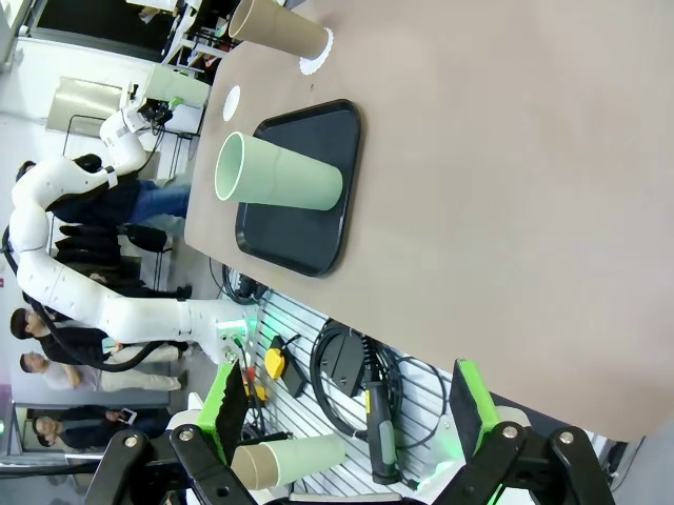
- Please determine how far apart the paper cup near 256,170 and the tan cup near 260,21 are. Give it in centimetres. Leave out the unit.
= 28
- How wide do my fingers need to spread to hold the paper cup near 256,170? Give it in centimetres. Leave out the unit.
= 7
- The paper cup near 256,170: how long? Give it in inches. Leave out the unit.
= 7
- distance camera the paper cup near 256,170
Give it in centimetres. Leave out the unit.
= 43
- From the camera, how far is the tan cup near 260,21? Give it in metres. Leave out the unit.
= 0.50
